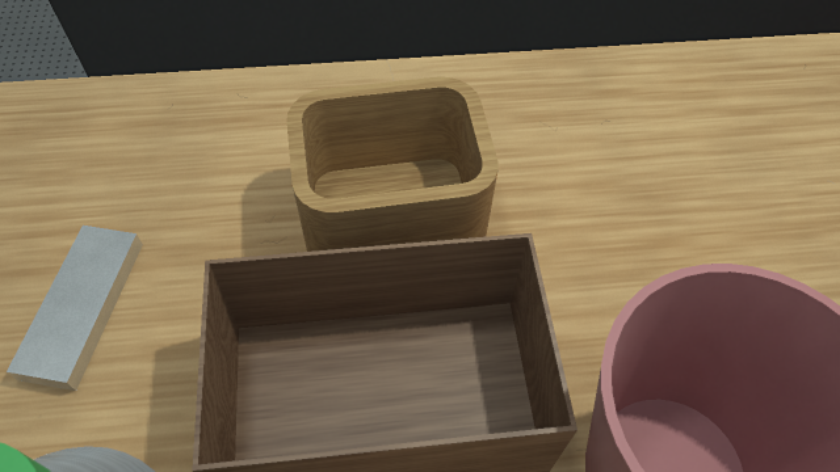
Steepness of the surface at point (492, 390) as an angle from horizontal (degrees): 0°
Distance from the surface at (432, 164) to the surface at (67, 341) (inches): 6.9 in
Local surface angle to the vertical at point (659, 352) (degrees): 9°
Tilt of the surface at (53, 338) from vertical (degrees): 90°
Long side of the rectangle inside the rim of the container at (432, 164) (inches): 2.7 in
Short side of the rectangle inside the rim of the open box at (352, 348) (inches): 2.8 in
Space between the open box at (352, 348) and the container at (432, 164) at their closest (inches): 0.7 in
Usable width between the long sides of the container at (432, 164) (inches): 2.0 in
